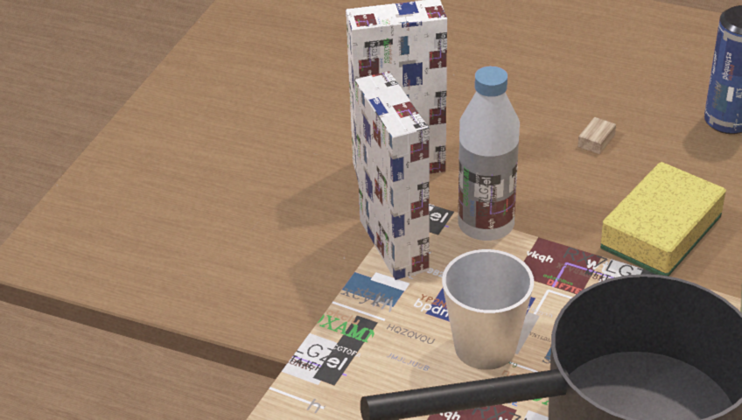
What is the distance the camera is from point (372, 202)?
53.40 inches

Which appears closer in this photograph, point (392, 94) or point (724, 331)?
point (724, 331)

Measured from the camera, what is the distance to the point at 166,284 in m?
1.357

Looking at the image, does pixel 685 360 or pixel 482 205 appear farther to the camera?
pixel 482 205

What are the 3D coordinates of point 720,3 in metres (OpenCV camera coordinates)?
(0.821, -0.484, 3.306)

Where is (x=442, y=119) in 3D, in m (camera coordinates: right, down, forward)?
(0.072, -0.092, 1.428)

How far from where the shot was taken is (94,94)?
3.101 meters

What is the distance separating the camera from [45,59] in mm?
3208

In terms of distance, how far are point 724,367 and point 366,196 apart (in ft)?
1.237

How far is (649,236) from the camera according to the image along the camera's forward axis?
4.382ft

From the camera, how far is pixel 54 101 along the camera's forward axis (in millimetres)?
3085

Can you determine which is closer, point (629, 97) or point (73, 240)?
point (73, 240)

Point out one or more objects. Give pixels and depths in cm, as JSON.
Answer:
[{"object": "bottle", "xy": [488, 159], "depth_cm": 132.4}, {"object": "box", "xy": [393, 174], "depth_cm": 126.5}]

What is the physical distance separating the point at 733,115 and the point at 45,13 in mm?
2227

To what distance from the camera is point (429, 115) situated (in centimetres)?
142.2

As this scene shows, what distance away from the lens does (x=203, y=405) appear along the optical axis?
241.1cm

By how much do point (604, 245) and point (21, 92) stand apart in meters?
2.031

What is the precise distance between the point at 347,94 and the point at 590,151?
11.10 inches
